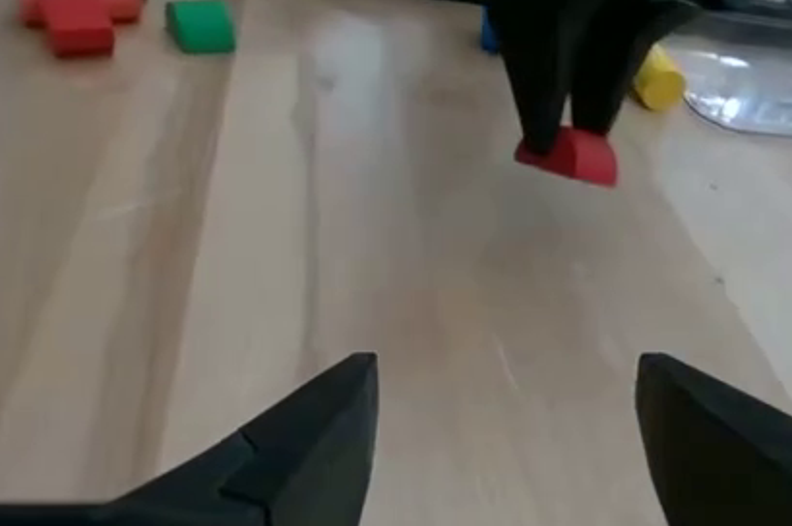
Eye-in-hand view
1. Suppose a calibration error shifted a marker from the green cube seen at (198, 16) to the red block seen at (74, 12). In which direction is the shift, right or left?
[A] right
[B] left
[B] left
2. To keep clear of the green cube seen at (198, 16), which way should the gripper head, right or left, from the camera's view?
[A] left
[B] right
[B] right
